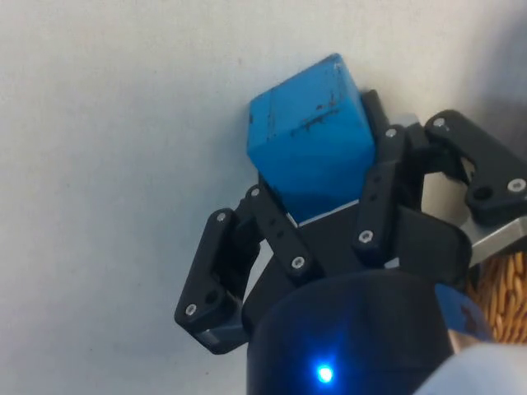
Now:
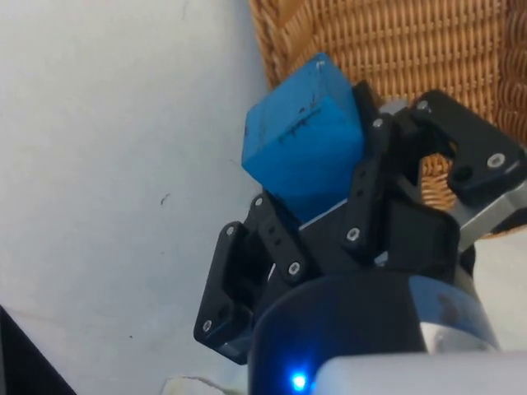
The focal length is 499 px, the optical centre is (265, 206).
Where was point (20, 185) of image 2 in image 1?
[53, 275]
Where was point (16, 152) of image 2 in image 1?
[66, 238]
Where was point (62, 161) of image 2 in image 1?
[126, 260]
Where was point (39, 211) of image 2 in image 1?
[64, 307]
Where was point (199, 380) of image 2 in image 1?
out of view
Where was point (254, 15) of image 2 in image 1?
out of view
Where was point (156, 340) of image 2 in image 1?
out of view
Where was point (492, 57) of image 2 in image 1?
out of view
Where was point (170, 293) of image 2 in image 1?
out of view
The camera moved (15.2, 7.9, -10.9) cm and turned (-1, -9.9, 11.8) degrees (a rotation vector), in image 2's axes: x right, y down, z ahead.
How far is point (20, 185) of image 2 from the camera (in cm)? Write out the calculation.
In image 1: (53, 275)
Lens distortion: small
With the camera's turn undone = (53, 275) rotated by (1, 9.9, -11.8) degrees = (165, 294)
Parallax in x = 165 − 20 = 145 px
Pixels from centre = 165 − 265 = -100 px
Depth = (focal length × move right − pixels from centre × move ahead) ÷ parallax = (499 × 15.2 − (-100) × (-10.9)) ÷ 145 = (7584.8 − 1090) ÷ 145 = 6494.8 ÷ 145 = 44.8 cm
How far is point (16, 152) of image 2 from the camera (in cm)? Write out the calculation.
In image 1: (66, 238)
Lens distortion: small
With the camera's turn undone = (66, 238) rotated by (1, 9.9, -11.8) degrees = (169, 257)
Parallax in x = 169 − 16 = 153 px
Pixels from centre = 169 − 265 = -96 px
Depth = (focal length × move right − pixels from centre × move ahead) ÷ parallax = (499 × 15.2 − (-96) × (-10.9)) ÷ 153 = (7584.8 − 1046.4) ÷ 153 = 6538.4 ÷ 153 = 42.7 cm
